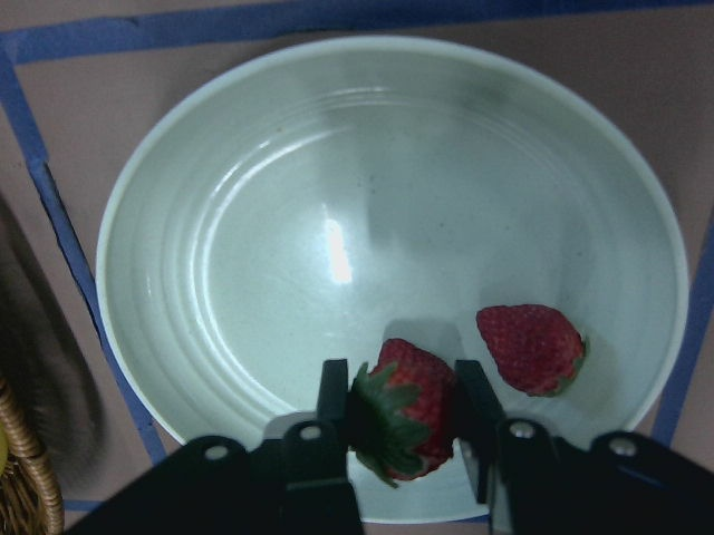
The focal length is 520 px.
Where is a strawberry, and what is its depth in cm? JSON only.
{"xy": [411, 415], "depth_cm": 12.9}
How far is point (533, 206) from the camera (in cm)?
16.8
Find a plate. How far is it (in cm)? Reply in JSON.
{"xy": [222, 279], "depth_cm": 19.4}
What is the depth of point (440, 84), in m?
0.15
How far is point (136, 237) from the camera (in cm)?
17.7
